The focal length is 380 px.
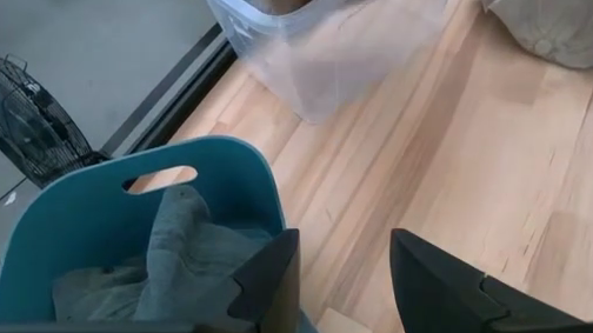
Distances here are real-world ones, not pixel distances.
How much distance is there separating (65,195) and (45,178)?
1.258 meters

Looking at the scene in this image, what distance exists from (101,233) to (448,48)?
0.406 metres

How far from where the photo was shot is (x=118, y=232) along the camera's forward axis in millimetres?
323

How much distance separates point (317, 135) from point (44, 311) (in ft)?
0.915

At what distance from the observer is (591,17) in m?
0.383

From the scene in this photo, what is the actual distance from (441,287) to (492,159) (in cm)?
32.8

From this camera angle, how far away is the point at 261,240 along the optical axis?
274mm

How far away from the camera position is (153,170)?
0.952ft

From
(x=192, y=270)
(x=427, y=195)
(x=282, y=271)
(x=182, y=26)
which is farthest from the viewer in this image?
(x=182, y=26)

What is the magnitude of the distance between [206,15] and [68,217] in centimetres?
209.1

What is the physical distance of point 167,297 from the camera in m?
0.195

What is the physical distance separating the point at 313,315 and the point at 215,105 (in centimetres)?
27.1

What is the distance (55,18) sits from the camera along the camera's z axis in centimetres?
241.6

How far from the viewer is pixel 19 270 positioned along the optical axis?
26.4 centimetres

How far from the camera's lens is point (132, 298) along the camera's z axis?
9.99 inches

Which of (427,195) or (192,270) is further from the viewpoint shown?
(427,195)

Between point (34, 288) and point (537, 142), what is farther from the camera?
point (537, 142)

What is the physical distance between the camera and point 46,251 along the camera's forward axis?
28.3 cm

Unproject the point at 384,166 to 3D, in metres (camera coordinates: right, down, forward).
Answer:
(0.087, 0.000, 0.374)

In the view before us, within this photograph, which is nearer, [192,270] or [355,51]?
[192,270]

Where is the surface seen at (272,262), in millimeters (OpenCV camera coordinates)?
(-5, 21, 82)

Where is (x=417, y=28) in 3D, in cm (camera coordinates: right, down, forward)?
(13.0, -14.8, 41.1)

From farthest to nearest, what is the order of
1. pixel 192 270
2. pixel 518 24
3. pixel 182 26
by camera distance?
1. pixel 182 26
2. pixel 518 24
3. pixel 192 270
